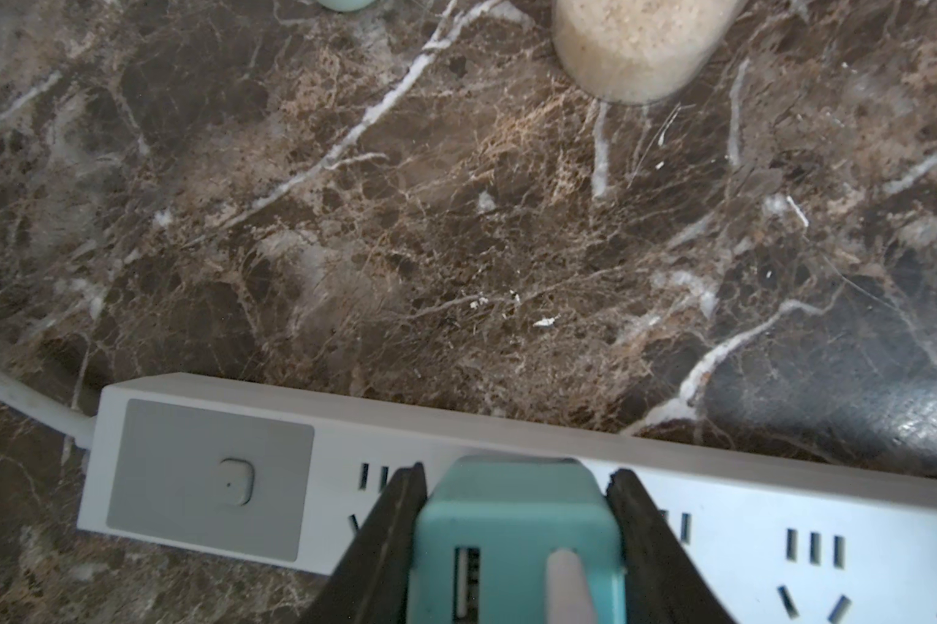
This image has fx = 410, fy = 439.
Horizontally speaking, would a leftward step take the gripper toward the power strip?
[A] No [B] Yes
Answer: A
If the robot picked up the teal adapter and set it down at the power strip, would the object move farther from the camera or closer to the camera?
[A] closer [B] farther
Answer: B
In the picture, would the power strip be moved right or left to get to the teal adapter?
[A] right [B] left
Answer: B
